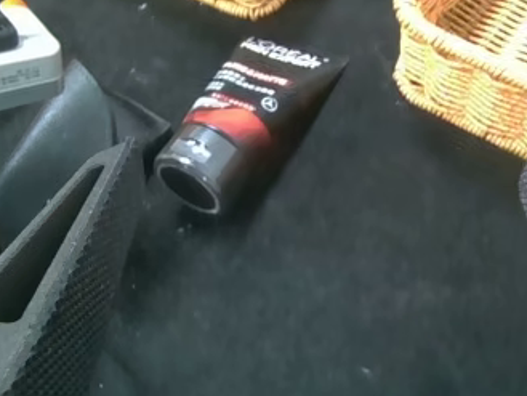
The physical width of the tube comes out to 0.06 metres.
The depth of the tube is 0.29 metres.
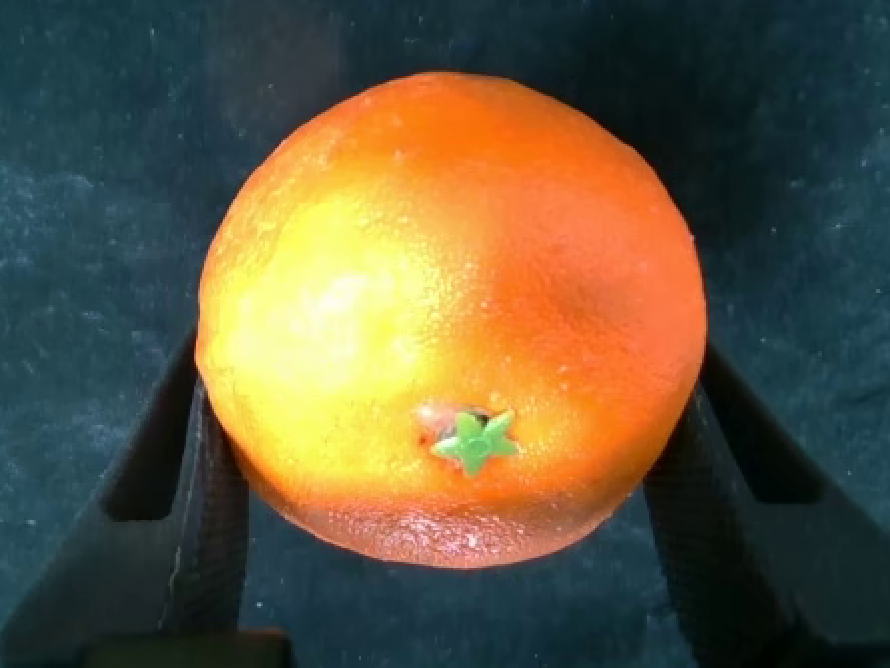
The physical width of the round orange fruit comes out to 0.07 metres.
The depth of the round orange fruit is 0.07 metres.
